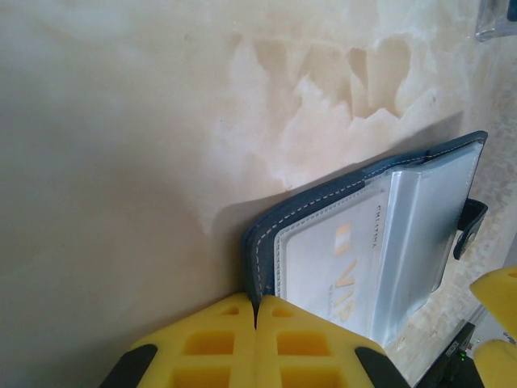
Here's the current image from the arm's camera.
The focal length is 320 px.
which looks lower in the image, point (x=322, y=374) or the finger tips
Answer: Point (x=322, y=374)
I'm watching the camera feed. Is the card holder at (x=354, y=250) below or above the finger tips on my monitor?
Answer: Above
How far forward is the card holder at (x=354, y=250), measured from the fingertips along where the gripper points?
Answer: ~2.6 cm
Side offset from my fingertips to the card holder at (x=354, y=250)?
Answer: Right: 3.6 cm
